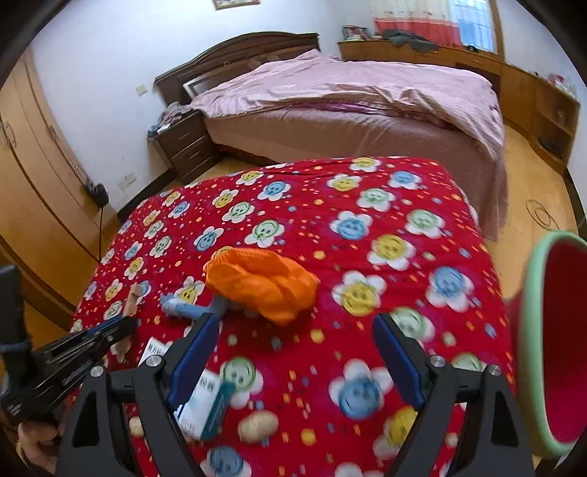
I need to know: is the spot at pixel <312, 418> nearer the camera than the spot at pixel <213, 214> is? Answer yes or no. Yes
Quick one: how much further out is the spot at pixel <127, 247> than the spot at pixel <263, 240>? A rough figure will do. The spot at pixel <127, 247> is farther from the camera than the spot at pixel <263, 240> by 3 inches.
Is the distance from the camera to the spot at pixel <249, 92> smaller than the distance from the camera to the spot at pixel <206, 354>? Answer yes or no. No
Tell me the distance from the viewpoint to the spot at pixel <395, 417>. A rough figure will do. The spot at pixel <395, 417> has a depth from the camera of 4 inches.
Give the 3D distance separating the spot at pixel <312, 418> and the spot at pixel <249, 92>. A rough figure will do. In the real scene, the spot at pixel <312, 418> and the spot at pixel <249, 92> are separated by 67 inches, point to point.
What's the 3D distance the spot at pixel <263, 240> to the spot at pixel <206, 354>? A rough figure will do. The direct distance between the spot at pixel <263, 240> and the spot at pixel <206, 354> works out to 6 inches.
